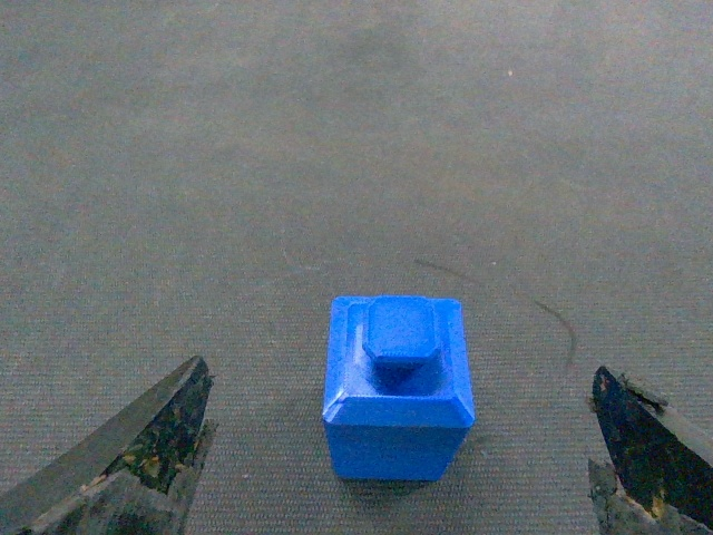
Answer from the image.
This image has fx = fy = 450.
Find the distance between the point at (549, 148) and the camera. Measure in cm. Number only.
34.6
What's the distance between the point at (549, 148) and the point at (246, 98) in cm? Number only.
25.3
Would the point at (455, 367) be farther from the viewpoint than the point at (181, 385)?
yes
What's the z-distance of the point at (246, 98) from the camera in cm? Number only.
38.5
Depth-wise, the point at (127, 123) or the point at (357, 385): which comes first?
point at (357, 385)
Now find how far the point at (181, 385) is from the point at (357, 385). Measure in cm. Number only.
5.5
Camera distance of the point at (231, 23) in cm? Number only.
48.7
